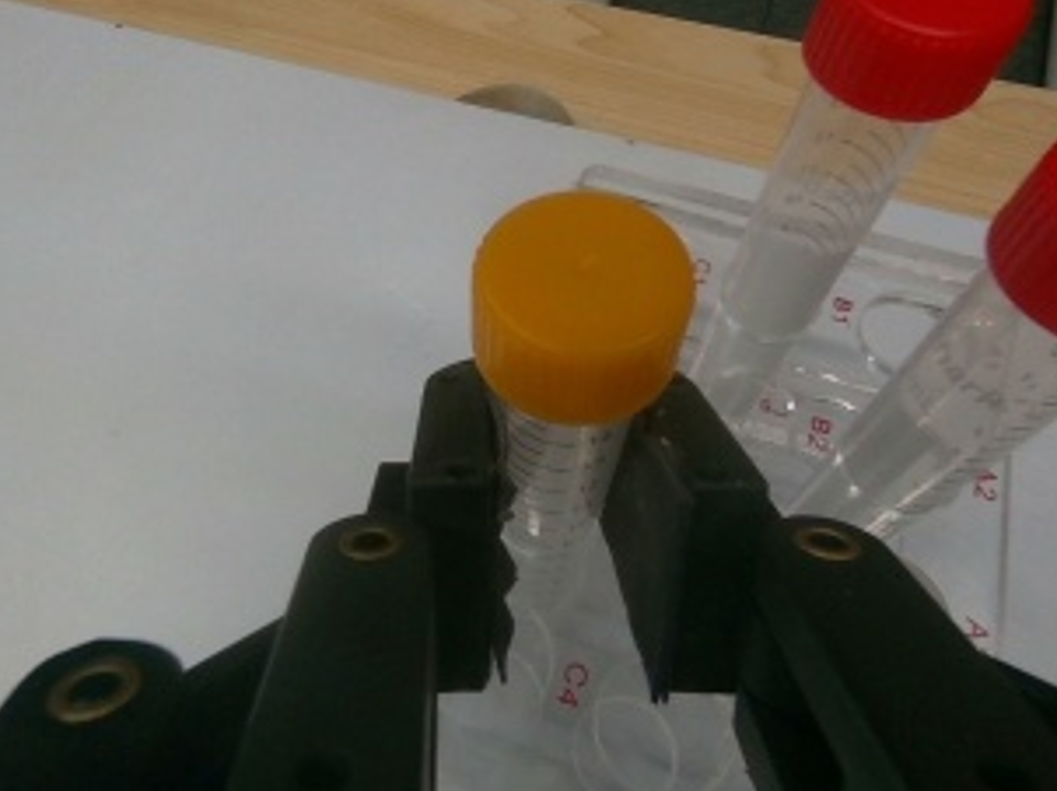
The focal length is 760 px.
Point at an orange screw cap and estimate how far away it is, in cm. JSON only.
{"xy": [586, 278], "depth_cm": 5.6}
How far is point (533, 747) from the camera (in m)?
0.15
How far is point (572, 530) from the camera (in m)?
0.10
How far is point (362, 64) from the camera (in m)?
0.30
